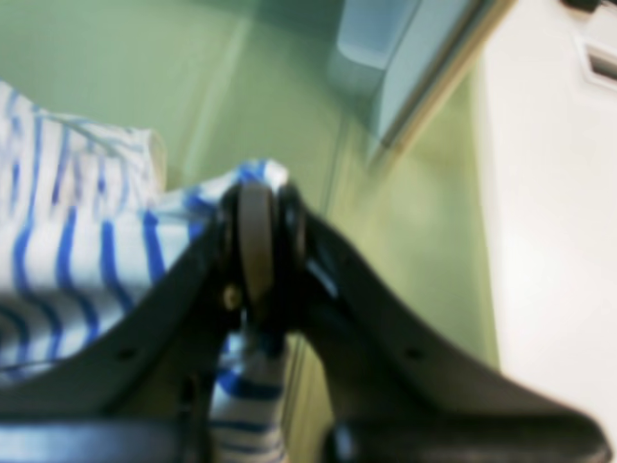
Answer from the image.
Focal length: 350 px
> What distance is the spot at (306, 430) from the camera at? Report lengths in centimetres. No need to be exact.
26 centimeters.
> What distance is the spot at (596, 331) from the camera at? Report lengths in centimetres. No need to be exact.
35 centimeters.
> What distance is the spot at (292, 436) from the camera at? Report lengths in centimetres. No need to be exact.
25 centimeters.
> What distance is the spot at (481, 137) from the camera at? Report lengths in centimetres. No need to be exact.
42 centimeters.
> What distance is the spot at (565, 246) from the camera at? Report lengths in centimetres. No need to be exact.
39 centimeters.
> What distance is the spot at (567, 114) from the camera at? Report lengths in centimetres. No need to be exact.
47 centimeters.
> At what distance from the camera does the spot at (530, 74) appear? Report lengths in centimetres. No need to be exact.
48 centimeters.
